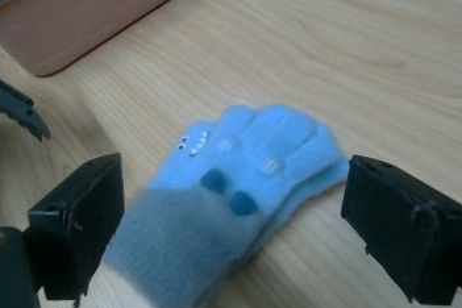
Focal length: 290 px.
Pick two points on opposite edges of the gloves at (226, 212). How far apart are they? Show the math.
Actual size ≈ 7.5 cm
Edges: (173, 152), (259, 250)
Apparent size = √((259 − 173)² + (250 − 152)²) = 130 px
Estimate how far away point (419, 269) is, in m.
0.066
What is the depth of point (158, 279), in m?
0.120
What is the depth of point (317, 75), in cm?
20.9
